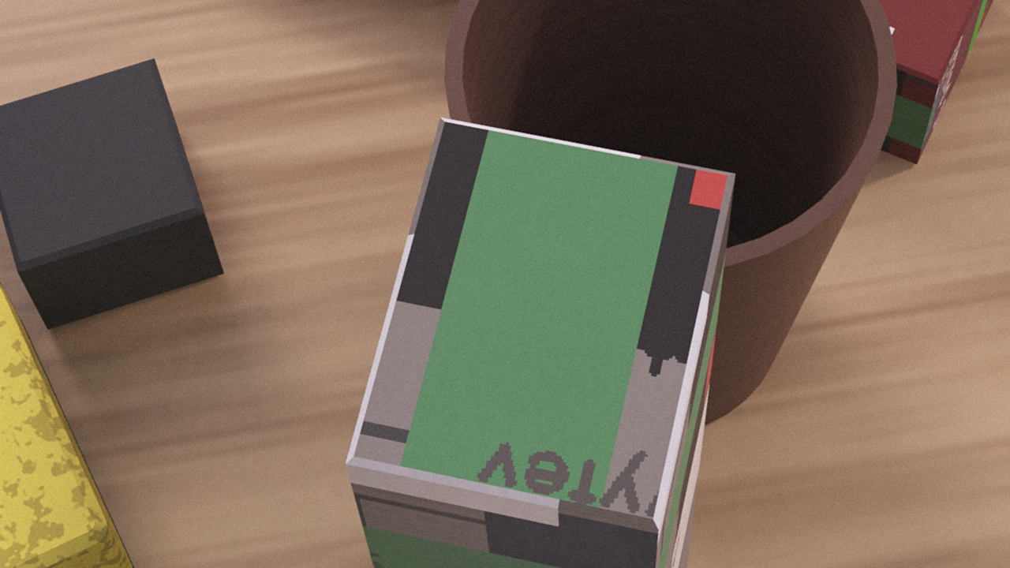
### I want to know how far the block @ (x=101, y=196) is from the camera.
46.9 cm

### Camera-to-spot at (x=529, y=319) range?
27.3 cm

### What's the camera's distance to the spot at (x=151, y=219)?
46.7 cm

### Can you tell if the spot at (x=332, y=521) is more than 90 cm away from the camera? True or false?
false

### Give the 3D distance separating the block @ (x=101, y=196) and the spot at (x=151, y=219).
1.1 cm

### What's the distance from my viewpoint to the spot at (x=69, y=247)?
46.5 cm

